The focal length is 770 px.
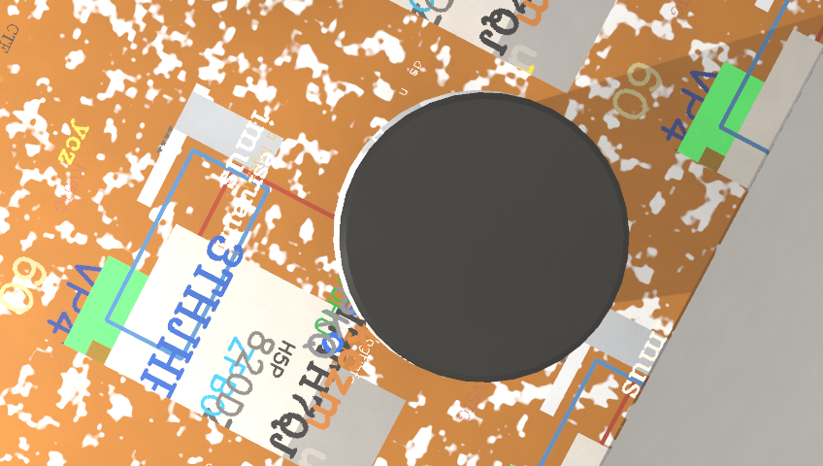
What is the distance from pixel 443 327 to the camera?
201 mm

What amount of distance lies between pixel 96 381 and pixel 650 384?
0.95 m

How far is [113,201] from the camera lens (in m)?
0.33

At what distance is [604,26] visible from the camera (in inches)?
12.89

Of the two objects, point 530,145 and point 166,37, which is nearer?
point 530,145

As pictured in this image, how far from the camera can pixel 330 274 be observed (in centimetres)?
33.1

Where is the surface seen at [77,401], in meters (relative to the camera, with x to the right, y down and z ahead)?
(-0.143, 0.072, 0.333)

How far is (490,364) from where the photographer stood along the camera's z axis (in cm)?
20.2

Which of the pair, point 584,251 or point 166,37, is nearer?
point 584,251

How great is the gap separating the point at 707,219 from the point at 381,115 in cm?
14.5

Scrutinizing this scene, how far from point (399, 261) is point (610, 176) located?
0.194ft

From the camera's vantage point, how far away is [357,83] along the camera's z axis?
1.077ft

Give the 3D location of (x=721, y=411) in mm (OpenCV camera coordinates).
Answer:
(362, 208, 904)

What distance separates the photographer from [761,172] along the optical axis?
113.6 centimetres

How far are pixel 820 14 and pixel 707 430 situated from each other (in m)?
0.69

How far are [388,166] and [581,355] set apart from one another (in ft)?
0.55

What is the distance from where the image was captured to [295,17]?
0.33 m

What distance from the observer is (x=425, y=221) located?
201 mm

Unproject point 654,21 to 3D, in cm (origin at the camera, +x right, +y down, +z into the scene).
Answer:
(10.3, -8.9, 32.7)

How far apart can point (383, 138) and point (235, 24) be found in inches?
6.17
